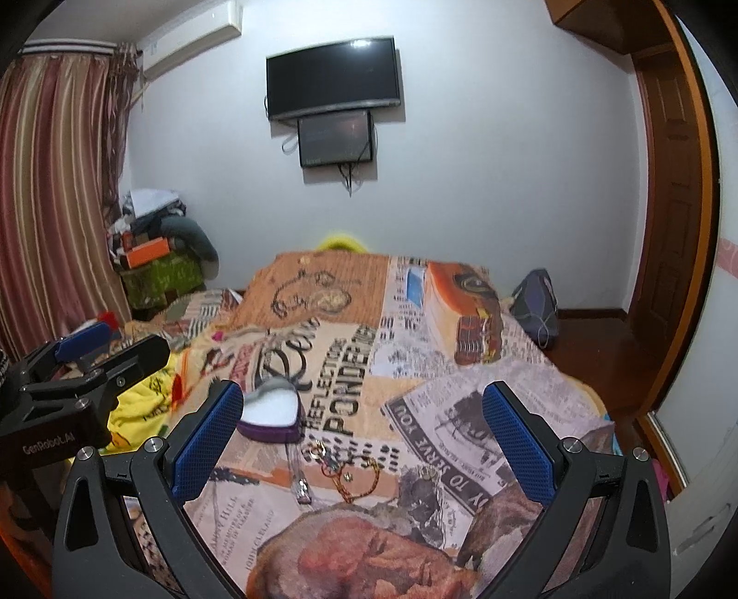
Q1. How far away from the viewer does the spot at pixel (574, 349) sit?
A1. 130.5 cm

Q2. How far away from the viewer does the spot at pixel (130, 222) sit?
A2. 136.6 cm

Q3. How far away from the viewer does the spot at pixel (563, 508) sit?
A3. 4.1 cm

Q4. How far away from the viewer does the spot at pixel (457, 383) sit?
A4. 40.5 cm

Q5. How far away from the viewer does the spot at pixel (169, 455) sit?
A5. 6.1 cm

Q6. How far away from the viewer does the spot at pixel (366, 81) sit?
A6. 114.9 cm

